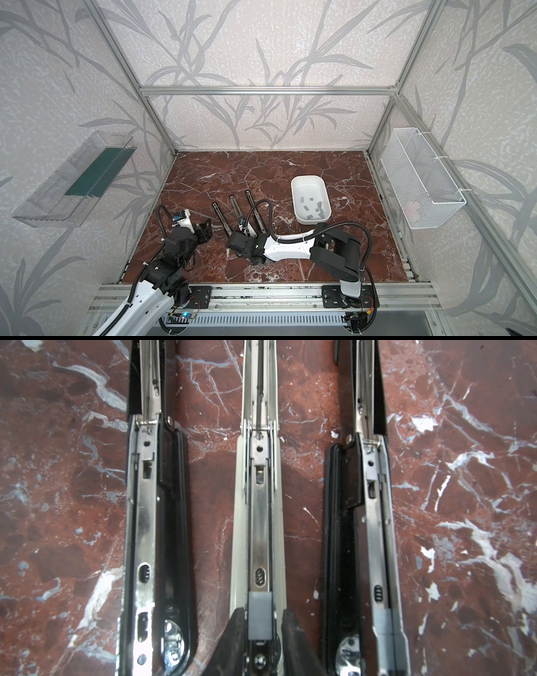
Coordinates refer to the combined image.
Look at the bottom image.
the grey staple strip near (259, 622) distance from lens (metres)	0.088
